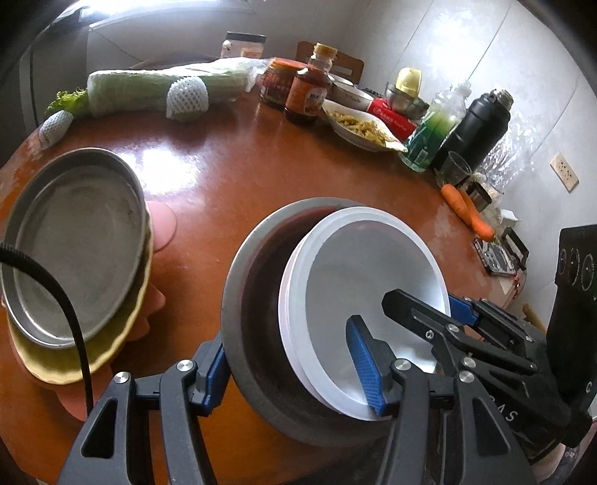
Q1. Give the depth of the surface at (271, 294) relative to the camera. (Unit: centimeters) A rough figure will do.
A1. 11 cm

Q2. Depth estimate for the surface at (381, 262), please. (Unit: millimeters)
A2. 136 mm

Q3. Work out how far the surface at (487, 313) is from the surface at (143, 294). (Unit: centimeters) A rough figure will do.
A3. 22 cm

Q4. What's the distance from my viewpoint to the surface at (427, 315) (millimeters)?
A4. 112 mm

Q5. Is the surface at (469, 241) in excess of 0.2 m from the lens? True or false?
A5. true

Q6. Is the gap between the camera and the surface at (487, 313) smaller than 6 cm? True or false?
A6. false

